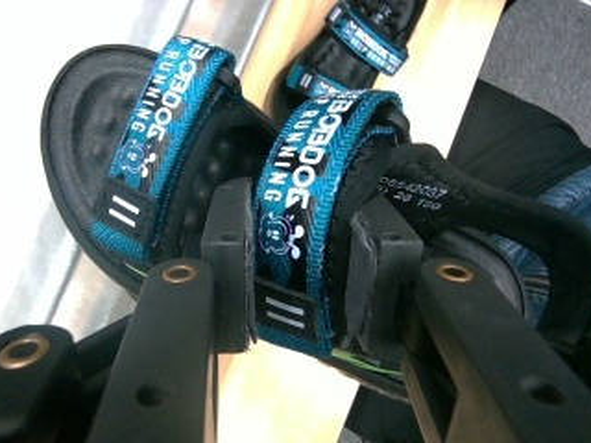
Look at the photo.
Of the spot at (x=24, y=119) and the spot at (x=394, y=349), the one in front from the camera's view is the spot at (x=394, y=349).
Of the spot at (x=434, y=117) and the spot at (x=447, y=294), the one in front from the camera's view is the spot at (x=447, y=294).
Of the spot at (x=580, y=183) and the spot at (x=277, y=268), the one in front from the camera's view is the spot at (x=277, y=268).
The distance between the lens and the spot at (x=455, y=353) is 63 mm.
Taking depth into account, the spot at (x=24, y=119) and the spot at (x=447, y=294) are 398 mm apart.
